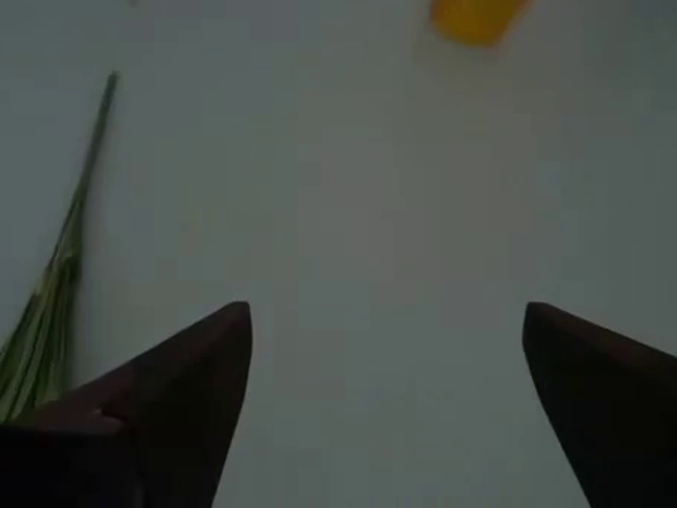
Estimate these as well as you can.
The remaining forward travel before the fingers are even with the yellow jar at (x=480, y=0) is 26.8 cm.
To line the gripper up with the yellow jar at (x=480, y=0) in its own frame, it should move 7.9 cm to the right and 9.9 cm up.
